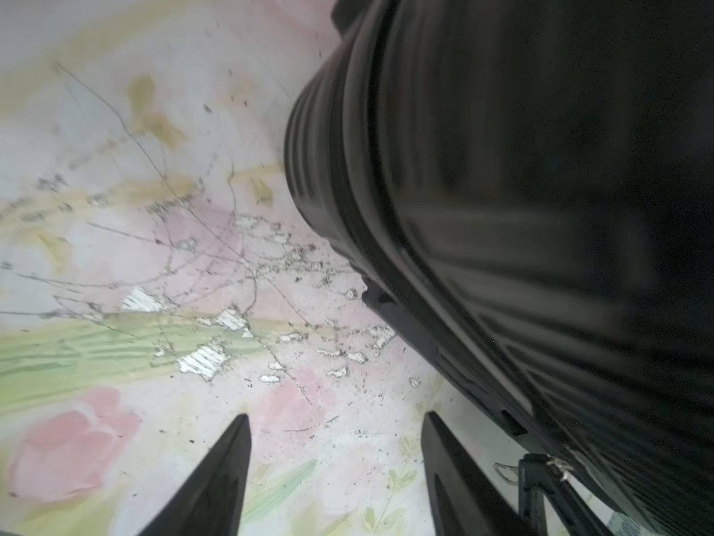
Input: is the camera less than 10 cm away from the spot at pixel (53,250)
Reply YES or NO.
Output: NO
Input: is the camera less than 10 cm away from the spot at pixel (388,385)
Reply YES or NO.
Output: NO
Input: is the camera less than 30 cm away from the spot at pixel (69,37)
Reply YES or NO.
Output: YES
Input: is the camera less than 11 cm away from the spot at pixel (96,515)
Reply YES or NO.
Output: NO
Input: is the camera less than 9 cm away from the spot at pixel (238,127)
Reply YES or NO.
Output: NO
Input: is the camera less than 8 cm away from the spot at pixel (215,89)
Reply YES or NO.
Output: NO
